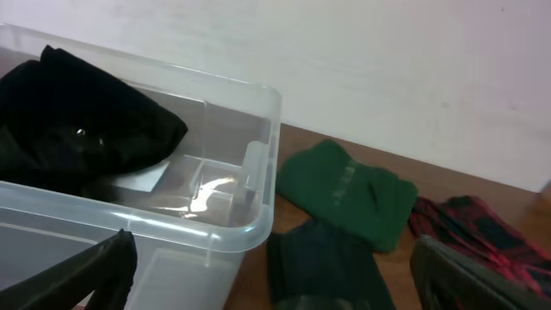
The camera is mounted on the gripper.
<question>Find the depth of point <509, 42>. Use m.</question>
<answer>0.484 meters</answer>
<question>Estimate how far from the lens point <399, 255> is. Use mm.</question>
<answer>336 millimeters</answer>
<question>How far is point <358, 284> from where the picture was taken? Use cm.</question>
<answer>24.5 centimeters</answer>
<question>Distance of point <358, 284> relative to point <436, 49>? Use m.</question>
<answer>0.459 meters</answer>
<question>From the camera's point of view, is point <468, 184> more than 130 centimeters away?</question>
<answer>no</answer>
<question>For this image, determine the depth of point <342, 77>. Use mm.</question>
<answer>552 millimeters</answer>
